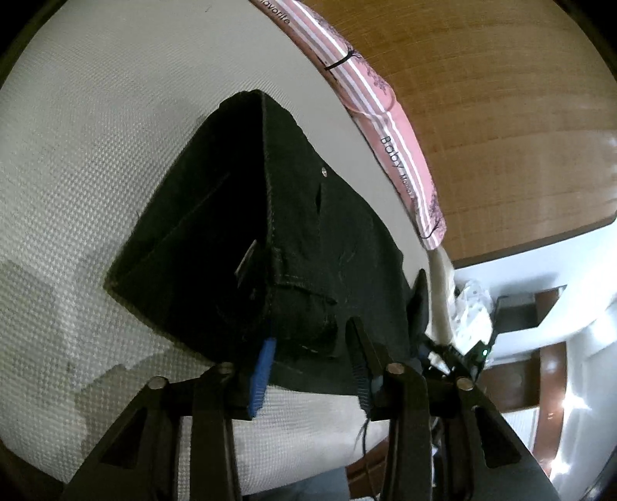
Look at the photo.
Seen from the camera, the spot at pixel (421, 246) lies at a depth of 30 inches.
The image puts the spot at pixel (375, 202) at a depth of 17 inches.
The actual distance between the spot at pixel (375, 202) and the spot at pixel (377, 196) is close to 1 inch.
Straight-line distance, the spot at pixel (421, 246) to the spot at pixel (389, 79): 22 inches.
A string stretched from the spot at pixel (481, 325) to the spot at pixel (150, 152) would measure 67 inches.
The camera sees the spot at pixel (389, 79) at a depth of 18 inches.
